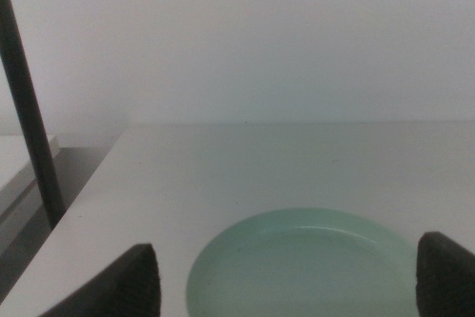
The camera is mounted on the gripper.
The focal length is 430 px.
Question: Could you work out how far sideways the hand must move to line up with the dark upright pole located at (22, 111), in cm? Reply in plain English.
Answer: Maybe 23.5 centimetres to the left.

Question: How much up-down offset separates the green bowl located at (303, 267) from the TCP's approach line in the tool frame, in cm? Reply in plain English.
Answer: Nudge it 14.9 centimetres down.

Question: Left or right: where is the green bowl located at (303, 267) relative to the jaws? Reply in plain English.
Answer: Right, judging by the image.

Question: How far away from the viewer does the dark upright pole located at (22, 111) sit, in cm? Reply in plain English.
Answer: 39.1 centimetres.

